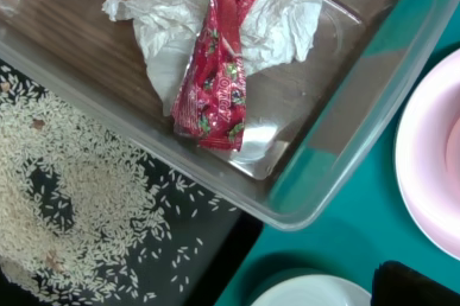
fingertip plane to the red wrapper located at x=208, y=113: 180 millimeters
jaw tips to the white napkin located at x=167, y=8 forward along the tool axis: 202 millimeters
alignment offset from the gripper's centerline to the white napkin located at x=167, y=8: 16 millimeters left; 37 millimeters up
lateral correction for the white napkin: Left
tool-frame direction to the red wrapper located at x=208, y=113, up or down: Down
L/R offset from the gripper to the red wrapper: 13 millimeters right
